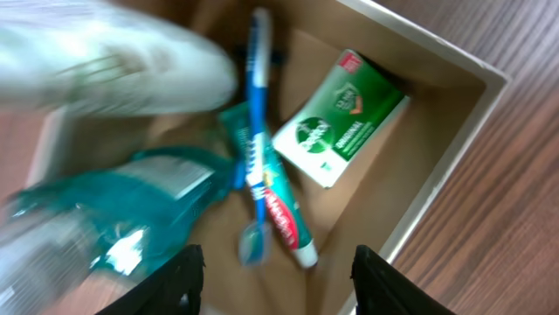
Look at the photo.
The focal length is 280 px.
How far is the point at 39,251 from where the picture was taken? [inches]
3.5 in

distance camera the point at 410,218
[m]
0.136 m

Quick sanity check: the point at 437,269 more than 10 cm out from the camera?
yes

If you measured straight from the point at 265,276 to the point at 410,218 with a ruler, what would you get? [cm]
13.6 cm

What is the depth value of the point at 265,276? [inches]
9.0 in

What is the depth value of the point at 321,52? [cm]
21.8 cm

